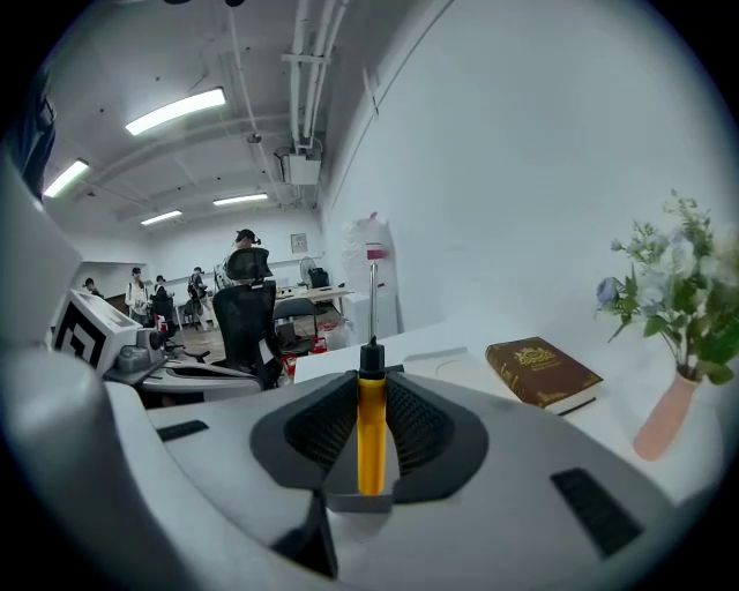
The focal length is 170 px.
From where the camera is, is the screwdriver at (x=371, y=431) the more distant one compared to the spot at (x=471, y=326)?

no

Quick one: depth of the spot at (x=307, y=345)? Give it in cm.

149.9

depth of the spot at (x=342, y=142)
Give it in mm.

1782

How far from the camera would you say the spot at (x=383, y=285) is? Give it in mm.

1169

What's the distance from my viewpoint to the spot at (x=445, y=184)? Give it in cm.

58.3

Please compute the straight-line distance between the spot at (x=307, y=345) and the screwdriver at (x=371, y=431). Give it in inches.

61.4

